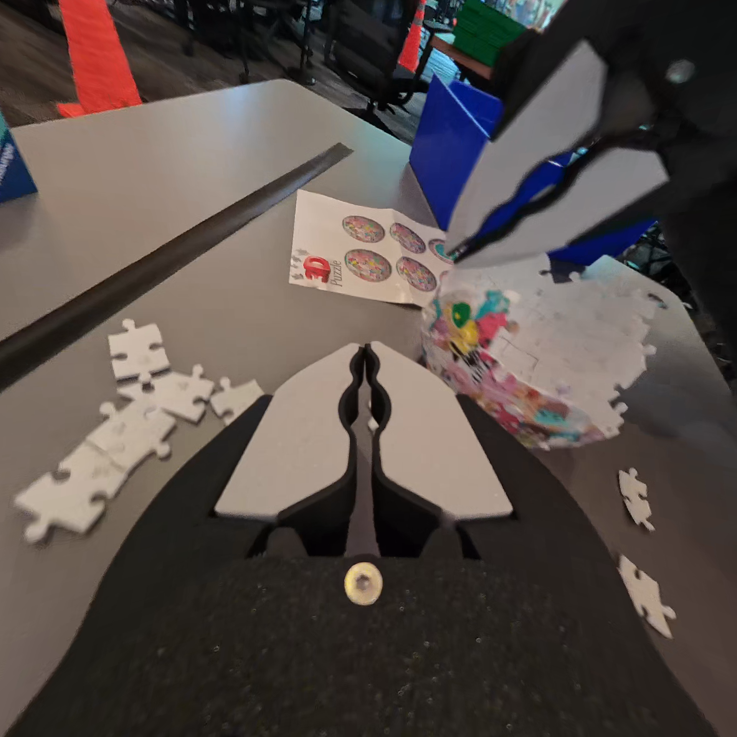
The blue box at (450, 151) closer than 200 mm to the lens?
nope
How much distance separates the camera from point (390, 605)? Measure in mm. A rough figure will do. Leave out the unit.
47
Would you say the instruction leaflet at (359, 247) sits under 570 mm away from the camera?
yep
distance camera the partly built puzzle ball at (558, 359)
Measure in mm. A rough figure will do. Leave out the unit.
230
Depth order question: does point (159, 320) come after point (341, 468) going away from the camera?
yep
